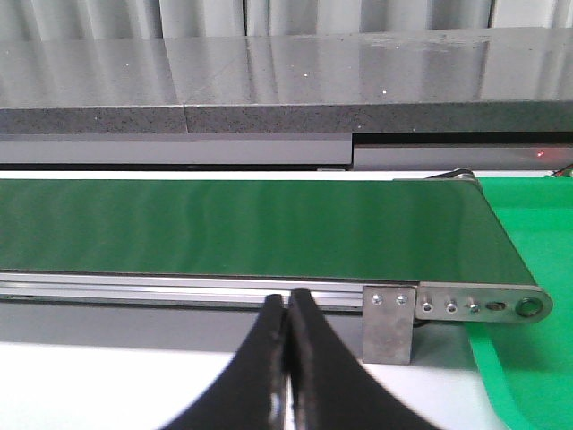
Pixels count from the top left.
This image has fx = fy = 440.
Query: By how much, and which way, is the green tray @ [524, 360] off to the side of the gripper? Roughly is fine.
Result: right: 6 in
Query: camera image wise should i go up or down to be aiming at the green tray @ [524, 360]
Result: down
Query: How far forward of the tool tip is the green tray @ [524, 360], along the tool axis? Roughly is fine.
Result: roughly 6 in
